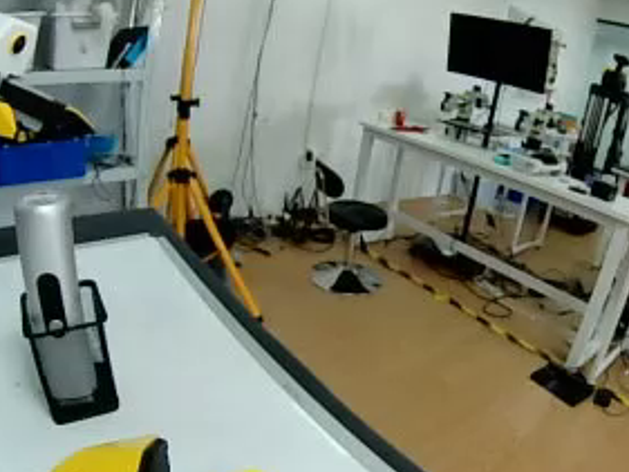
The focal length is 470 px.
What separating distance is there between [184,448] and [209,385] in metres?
0.09

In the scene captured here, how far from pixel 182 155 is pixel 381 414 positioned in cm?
129.6

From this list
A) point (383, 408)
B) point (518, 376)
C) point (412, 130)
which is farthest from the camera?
point (412, 130)

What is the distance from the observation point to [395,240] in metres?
2.97

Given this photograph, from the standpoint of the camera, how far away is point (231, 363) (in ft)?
1.58

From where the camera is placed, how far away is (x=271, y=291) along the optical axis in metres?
2.19

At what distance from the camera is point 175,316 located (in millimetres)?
556

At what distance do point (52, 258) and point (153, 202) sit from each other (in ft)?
6.83

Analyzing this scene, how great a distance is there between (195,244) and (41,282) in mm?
1831

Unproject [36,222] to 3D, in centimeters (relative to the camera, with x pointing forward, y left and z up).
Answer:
(32.2, 21.9, 1.1)

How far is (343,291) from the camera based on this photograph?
226.5 cm

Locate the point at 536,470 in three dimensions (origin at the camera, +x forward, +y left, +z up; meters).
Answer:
(1.228, -0.656, -0.749)

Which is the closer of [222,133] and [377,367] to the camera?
[377,367]

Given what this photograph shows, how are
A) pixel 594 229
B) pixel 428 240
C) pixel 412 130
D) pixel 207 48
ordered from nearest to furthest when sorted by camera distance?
pixel 207 48
pixel 412 130
pixel 428 240
pixel 594 229

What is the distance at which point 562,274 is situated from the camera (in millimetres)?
2724

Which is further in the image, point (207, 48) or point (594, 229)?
point (594, 229)

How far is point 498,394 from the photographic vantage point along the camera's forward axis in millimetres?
1596

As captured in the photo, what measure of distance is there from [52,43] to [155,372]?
1672 mm

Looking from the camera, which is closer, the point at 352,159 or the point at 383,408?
the point at 383,408

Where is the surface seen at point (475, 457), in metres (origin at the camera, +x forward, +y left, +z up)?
(1.303, -0.475, -0.703)

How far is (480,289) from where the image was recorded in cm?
242.7

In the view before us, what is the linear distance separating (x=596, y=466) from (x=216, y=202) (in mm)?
1930

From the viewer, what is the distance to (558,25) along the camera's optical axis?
4.30 m
